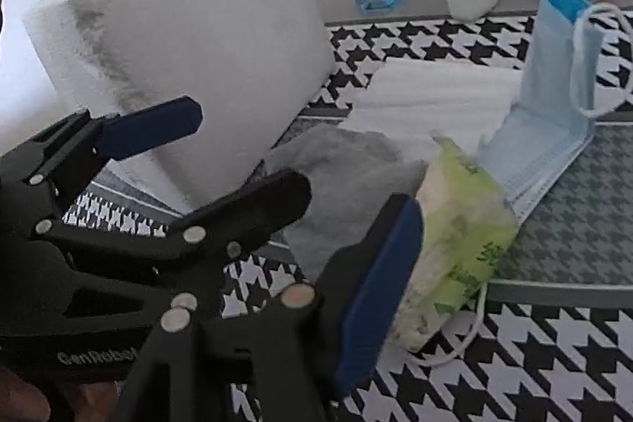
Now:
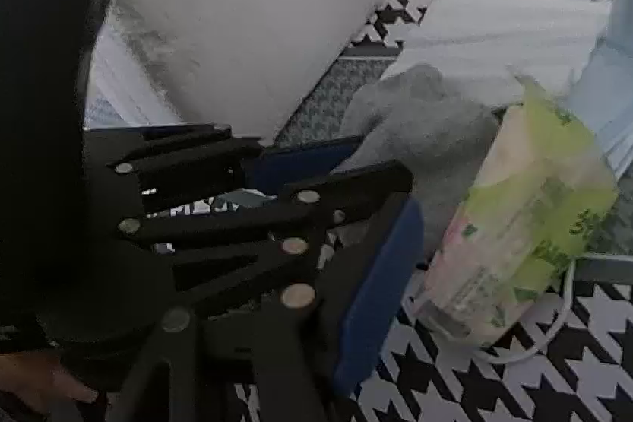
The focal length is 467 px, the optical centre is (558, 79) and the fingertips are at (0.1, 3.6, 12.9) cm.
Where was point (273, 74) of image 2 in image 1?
[241, 132]
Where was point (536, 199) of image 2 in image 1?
[450, 232]
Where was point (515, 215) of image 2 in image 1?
[434, 244]
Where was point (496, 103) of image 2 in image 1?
[421, 157]
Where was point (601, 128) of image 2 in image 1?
[509, 179]
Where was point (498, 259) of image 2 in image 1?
[421, 278]
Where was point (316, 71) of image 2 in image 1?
[276, 130]
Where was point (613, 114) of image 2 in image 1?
[521, 167]
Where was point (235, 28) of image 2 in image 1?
[208, 91]
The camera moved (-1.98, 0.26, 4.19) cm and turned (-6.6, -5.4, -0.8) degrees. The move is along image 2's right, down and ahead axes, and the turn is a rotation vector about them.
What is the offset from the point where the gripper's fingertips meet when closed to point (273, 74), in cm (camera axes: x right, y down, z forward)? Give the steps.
In image 1: (241, 132)
Lens distortion: too large to triangulate
Estimated depth ≈ 22.0 cm
Right of the camera ≈ -15.5 cm
Down from the camera ≈ -0.3 cm
Offset = (right, down, depth) - fingertips = (-15.5, -0.3, 22.0) - (0.1, 3.6, 12.9) = (-15.6, -3.9, 9.1) cm
If I closed now, would that point be between the fingertips? no
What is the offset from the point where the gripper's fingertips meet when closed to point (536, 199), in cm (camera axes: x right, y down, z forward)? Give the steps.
In image 1: (450, 232)
Lens distortion: too large to triangulate
Estimated depth ≈ 13.7 cm
Right of the camera = (x - centre x) * depth / focal length = (536 - 558) * 13.7 / 467 = -0.6 cm
Down from the camera = (y - centre y) * depth / focal length = (199 - 79) * 13.7 / 467 = 3.5 cm
Offset = (right, down, depth) - fingertips = (-0.6, 3.5, 13.7) - (0.1, 3.6, 12.9) = (-0.7, -0.1, 0.8) cm
If I closed now, would that point be between the fingertips? maybe
